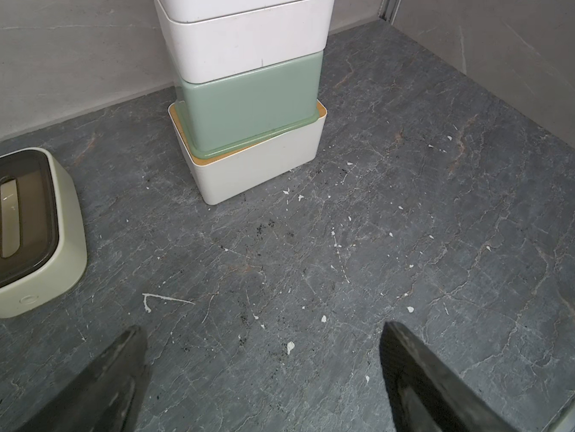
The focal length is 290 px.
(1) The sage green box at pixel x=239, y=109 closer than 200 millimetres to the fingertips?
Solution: no
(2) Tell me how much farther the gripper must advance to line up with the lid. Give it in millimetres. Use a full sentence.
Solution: The lid lies ahead of the gripper tips, along the gripper axis, by 228 millimetres.
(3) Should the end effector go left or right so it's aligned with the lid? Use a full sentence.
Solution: Horizontally, the lid is offset from the gripper to the left.
